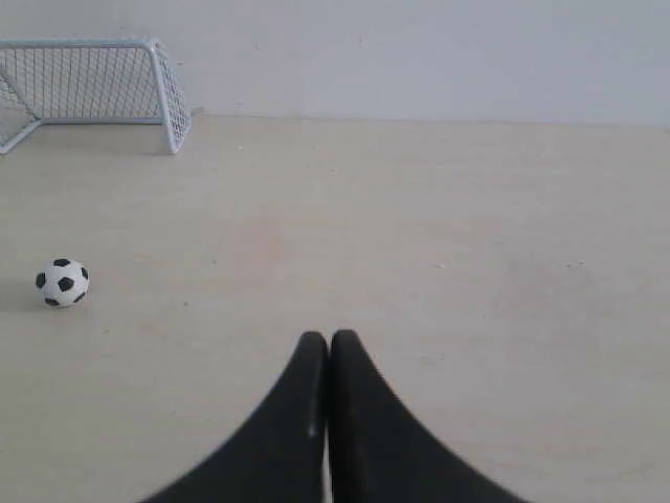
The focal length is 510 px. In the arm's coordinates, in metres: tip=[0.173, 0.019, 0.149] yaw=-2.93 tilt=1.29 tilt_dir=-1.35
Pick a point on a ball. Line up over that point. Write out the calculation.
Ball: at (61, 282)
Going straight down, the gripper lands: below the image
Offset right in the image ≈ -0.193 m
Offset up in the image ≈ 0.196 m
Image right, in the arm's axes = (cos(yaw), sin(yaw)) = (cos(-2.93), sin(-2.93)) = (-0.978, -0.210)
Image up, in the arm's axes = (-sin(yaw), cos(yaw)) = (0.210, -0.978)
Move = offset right × image right + offset up × image up = -0.193 × (-0.978, -0.210) + 0.196 × (0.210, -0.978) = (0.230, -0.151) m
Target = tip + move = (0.173, 0.019) + (0.230, -0.151) = (0.403, -0.132) m
Length of the move = √(0.230² + (-0.151)²) = 0.275 m
Lined up to begin with (within 0.02 m)? 0.275 ≥ 0.02, so no
